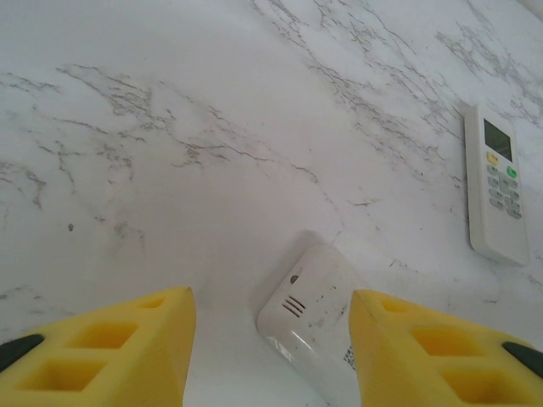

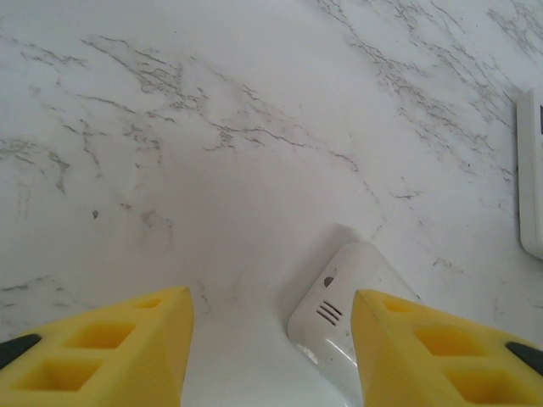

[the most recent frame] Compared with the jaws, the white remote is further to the right in the image.
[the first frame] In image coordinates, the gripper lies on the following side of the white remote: left.
